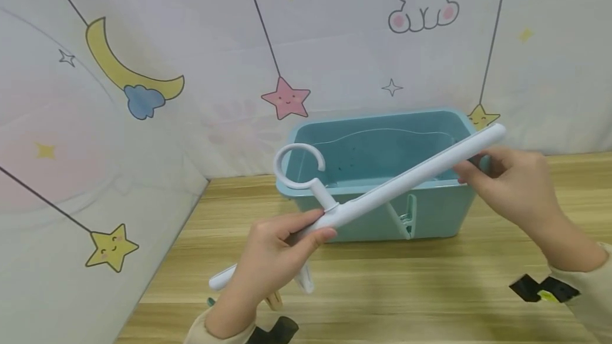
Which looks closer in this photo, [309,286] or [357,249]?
[309,286]

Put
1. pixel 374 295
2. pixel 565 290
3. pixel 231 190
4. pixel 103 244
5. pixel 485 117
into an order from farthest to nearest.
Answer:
pixel 231 190 > pixel 485 117 > pixel 103 244 > pixel 374 295 > pixel 565 290

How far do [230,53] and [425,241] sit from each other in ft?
1.73

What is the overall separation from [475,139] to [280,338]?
0.31 meters

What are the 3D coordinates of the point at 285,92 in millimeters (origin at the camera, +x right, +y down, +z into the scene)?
(-40, -182, 611)

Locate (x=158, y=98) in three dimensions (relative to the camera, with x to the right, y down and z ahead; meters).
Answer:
(-0.305, -0.168, 0.641)

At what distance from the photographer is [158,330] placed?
477 millimetres

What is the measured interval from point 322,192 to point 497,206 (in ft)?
0.59

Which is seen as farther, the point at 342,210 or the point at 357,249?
the point at 357,249

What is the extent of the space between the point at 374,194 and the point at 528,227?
0.505ft

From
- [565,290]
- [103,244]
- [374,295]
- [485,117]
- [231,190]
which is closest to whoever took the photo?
[565,290]

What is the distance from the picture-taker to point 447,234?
487 millimetres

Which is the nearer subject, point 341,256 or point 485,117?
point 341,256

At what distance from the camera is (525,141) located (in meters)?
0.60

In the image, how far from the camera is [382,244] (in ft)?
1.63

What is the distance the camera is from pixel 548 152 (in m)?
0.60

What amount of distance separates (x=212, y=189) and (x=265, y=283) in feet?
1.68

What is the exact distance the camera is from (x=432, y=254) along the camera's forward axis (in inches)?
18.26

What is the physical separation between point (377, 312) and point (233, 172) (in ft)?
1.65

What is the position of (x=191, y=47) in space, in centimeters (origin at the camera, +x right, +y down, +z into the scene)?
(-21.0, -25.4, 56.6)

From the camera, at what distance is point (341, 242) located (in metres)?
0.51

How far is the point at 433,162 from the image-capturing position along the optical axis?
26.9 cm

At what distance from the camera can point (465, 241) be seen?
468mm
